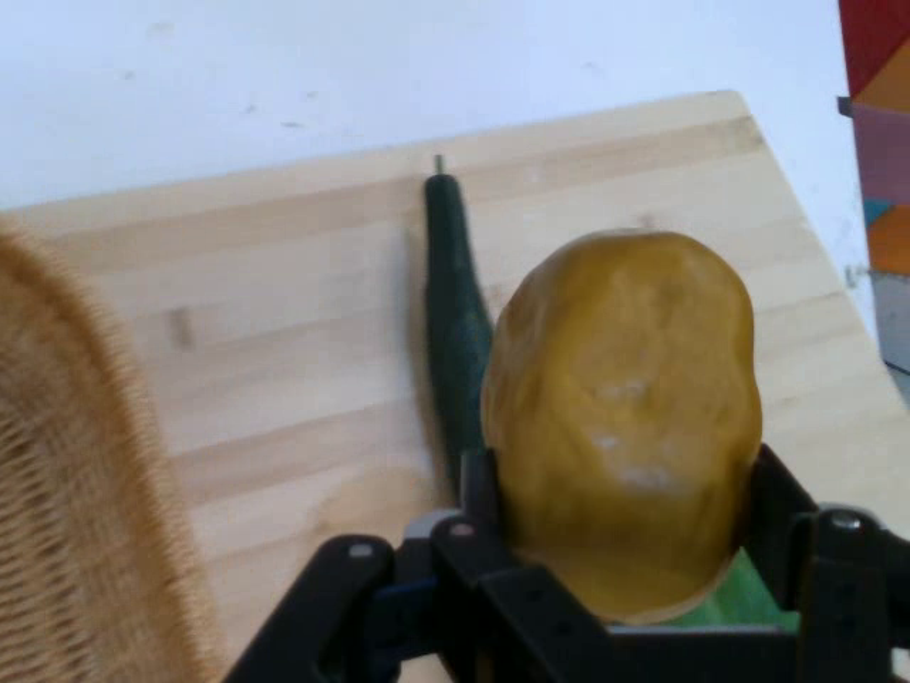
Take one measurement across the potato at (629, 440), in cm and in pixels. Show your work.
Actual span ≈ 5.2 cm
Opposite edges: (496, 459), (761, 422)
Span in pixels = sqrt((761 - 496)^2 + (459 - 422)^2) = 268 px
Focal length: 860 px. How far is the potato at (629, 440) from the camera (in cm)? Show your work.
Distance from the camera = focal length * actual span / span in pixels = 860 * 5.2 / 268 = 16.7 cm
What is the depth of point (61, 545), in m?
0.342
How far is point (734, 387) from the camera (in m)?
0.164
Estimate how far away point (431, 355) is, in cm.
39.3
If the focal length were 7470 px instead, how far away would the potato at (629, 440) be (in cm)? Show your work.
Distance from the camera = focal length * actual span / span in pixels = 7470 * 5.2 / 268 = 144.9 cm
